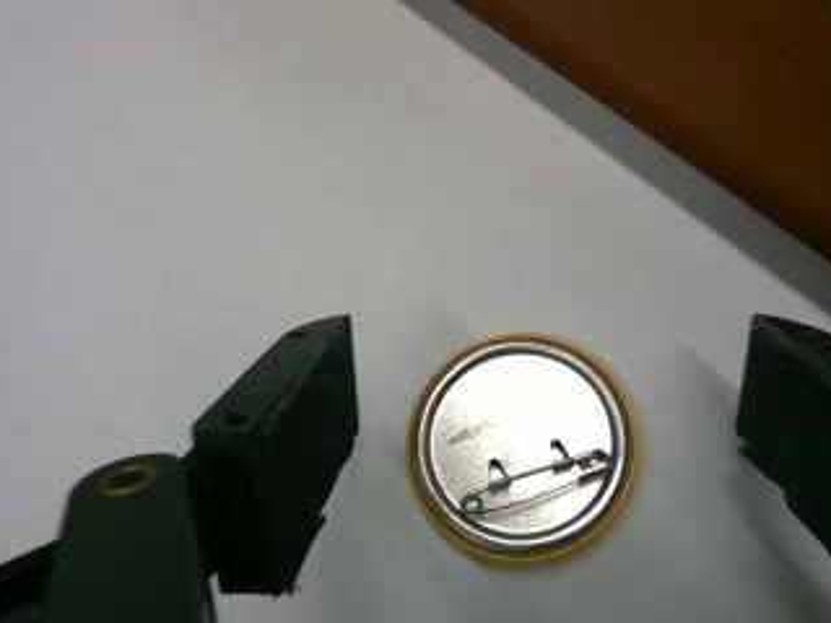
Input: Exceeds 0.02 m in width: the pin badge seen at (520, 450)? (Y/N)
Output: Y
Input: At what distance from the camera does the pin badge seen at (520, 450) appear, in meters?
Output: Around 0.106 m
